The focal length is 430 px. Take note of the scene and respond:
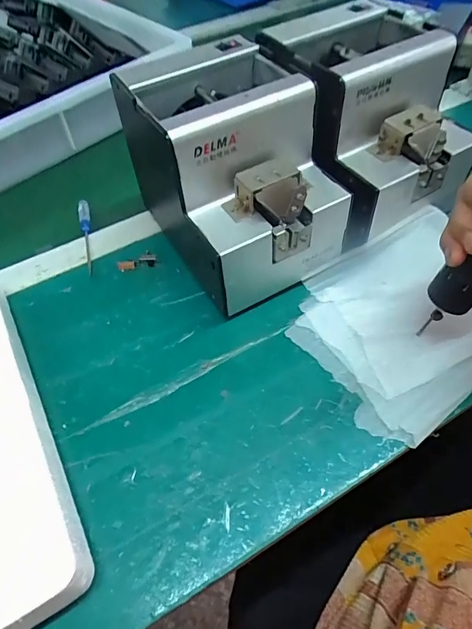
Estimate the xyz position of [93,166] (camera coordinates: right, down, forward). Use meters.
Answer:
(-0.197, -0.204, 0.587)

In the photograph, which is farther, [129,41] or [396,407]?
[129,41]

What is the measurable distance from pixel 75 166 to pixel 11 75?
0.122m

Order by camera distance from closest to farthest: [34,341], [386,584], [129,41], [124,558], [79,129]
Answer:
1. [124,558]
2. [386,584]
3. [34,341]
4. [79,129]
5. [129,41]

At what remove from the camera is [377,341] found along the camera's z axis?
348 mm

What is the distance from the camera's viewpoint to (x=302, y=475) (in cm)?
29.6

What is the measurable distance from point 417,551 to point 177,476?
7.47 inches

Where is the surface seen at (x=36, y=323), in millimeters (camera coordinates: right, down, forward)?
(-177, 8, 377)

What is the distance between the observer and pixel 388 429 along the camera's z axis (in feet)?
1.006

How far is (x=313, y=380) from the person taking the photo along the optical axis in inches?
13.31

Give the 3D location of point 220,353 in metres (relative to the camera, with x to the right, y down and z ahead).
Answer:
(-0.013, 0.032, 0.352)

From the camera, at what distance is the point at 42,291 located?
0.400 meters

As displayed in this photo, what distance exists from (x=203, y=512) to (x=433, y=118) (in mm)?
370

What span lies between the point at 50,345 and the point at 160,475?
0.153m

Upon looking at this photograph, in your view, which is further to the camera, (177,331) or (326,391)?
(177,331)

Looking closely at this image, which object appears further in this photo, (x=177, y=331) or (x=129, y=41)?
(x=129, y=41)

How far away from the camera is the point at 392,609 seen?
29.0cm

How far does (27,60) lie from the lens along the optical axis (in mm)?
506

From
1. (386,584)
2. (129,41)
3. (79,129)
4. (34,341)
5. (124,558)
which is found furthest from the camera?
(129,41)

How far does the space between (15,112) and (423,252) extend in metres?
0.457

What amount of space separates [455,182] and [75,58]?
0.463 metres

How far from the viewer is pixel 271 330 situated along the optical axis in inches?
14.50

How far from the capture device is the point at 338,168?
1.189ft
